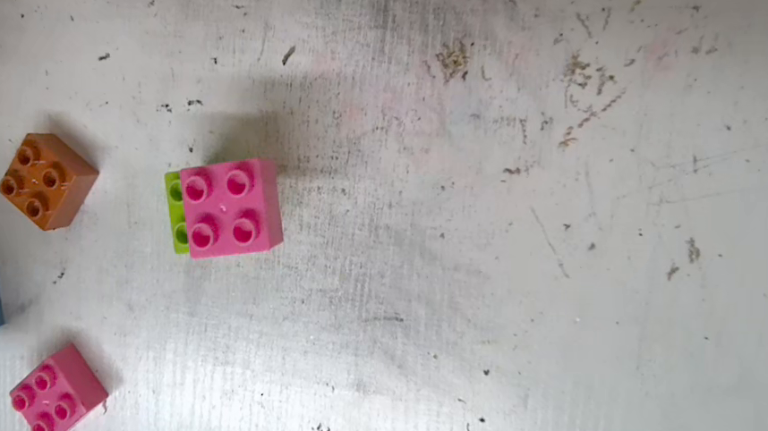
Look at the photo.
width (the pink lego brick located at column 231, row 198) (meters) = 0.035
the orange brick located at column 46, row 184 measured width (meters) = 0.036
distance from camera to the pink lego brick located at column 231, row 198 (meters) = 0.218
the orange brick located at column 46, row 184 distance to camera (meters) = 0.278
